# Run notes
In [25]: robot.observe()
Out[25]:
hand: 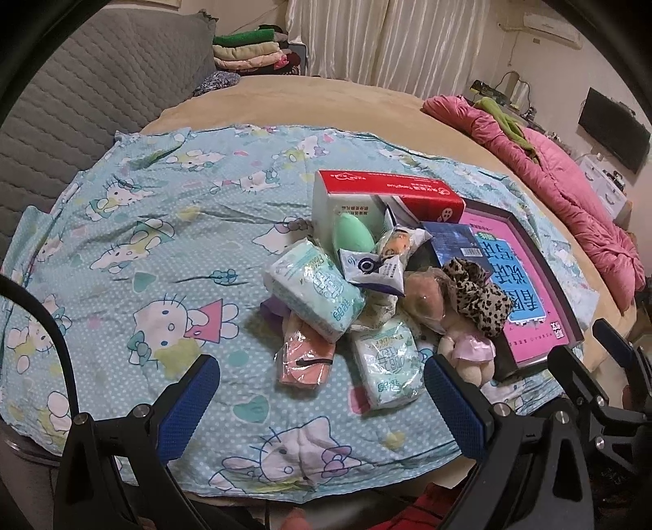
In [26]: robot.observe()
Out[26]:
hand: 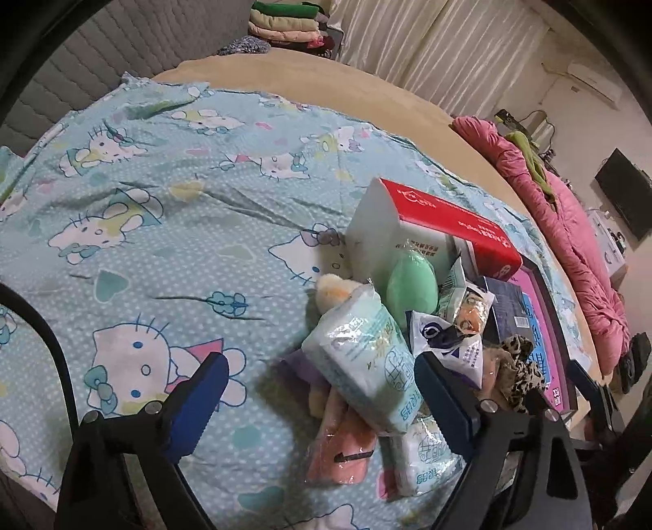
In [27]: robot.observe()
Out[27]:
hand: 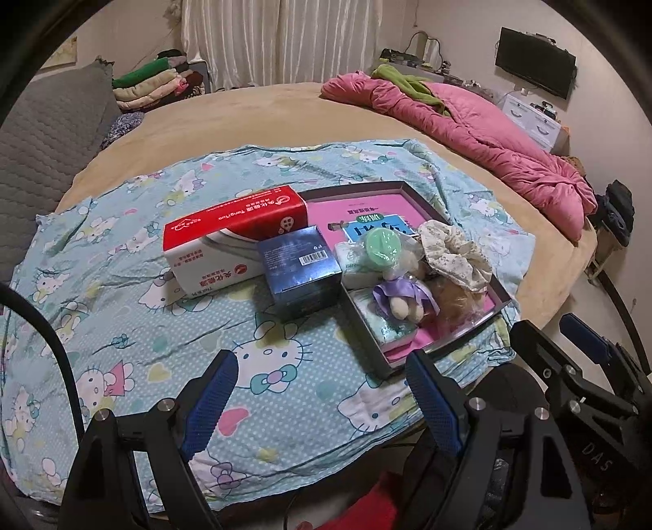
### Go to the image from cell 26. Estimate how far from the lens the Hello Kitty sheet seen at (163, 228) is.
~19.0 centimetres

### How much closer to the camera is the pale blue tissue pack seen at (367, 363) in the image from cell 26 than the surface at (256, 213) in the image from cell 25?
20.6 centimetres

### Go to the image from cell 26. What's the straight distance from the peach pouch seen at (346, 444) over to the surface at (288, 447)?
~3.8 centimetres

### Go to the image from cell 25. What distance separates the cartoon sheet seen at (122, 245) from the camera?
~25.8 centimetres

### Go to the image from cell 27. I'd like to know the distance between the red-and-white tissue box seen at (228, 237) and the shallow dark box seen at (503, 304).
~36.9 centimetres

